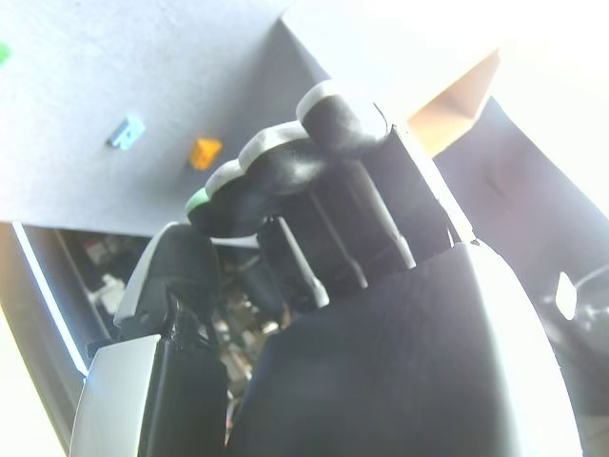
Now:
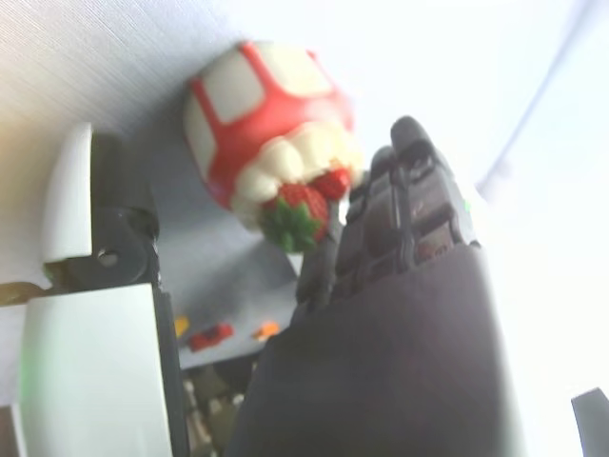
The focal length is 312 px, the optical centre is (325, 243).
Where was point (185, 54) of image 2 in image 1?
out of view
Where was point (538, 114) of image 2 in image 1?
out of view
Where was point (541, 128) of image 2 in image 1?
out of view
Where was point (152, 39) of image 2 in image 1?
out of view
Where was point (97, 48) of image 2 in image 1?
out of view
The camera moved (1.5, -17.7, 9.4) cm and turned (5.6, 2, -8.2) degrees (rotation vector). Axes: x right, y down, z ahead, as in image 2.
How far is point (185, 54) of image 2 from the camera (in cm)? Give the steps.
Match in image 1: out of view, so can't triangulate
Estimated depth ≈ 10.8 cm
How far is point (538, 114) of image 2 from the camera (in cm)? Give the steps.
Match in image 1: out of view, so can't triangulate
Estimated depth ≈ 30.8 cm
